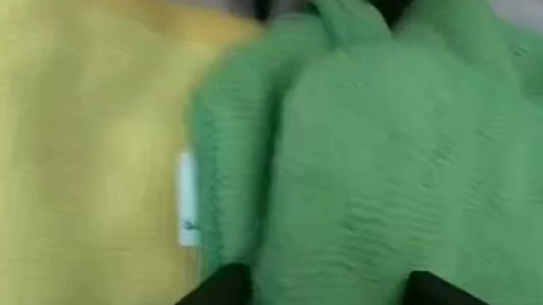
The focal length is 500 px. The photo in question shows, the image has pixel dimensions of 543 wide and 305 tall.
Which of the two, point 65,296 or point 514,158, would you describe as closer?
point 65,296

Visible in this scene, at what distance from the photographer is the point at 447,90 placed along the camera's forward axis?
11.6 centimetres

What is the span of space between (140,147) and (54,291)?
0.111 feet

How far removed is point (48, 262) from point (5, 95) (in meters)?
0.034

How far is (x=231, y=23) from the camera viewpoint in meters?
0.118

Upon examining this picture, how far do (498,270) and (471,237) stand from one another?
1.4 centimetres

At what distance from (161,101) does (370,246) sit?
5.4 cm

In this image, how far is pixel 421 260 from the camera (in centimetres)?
10.4

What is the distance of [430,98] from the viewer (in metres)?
0.112

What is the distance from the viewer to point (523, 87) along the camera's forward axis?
167mm

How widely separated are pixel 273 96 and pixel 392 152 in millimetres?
27

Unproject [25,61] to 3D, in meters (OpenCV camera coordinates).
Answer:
(-0.049, -0.018, 0.101)

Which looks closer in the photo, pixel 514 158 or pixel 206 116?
pixel 206 116

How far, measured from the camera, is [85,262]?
0.101m

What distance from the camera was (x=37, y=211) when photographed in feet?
0.323

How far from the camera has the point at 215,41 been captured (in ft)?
0.377

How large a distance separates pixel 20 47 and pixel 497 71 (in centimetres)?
13.1

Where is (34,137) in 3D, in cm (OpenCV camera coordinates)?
(-4.7, -0.3, 10.0)

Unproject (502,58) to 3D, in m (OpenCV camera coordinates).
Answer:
(0.073, -0.030, 0.160)

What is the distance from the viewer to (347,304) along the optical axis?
0.310 feet

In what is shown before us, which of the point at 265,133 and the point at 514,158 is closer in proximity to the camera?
the point at 265,133
